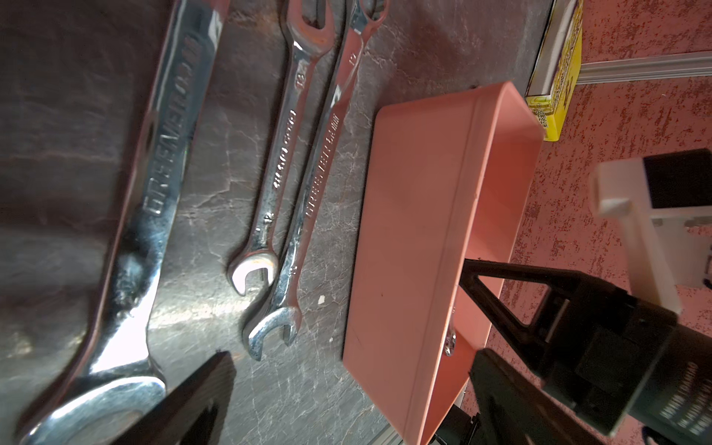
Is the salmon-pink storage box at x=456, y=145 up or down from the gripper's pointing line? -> It's up in the gripper's frame.
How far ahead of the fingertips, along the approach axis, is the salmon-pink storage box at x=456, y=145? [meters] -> Close to 0.076 m.
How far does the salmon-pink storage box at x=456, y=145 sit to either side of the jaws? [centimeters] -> 5.6 cm right, more or less.
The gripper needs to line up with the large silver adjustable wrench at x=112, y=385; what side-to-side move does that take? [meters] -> It comes to 0.101 m left.
